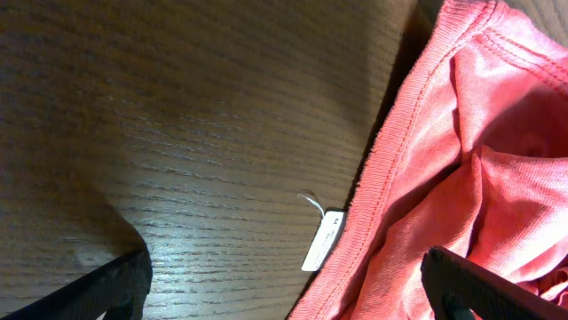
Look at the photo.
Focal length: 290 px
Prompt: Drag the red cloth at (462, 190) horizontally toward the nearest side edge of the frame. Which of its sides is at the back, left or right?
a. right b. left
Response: b

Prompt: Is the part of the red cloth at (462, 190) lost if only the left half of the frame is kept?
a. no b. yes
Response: b

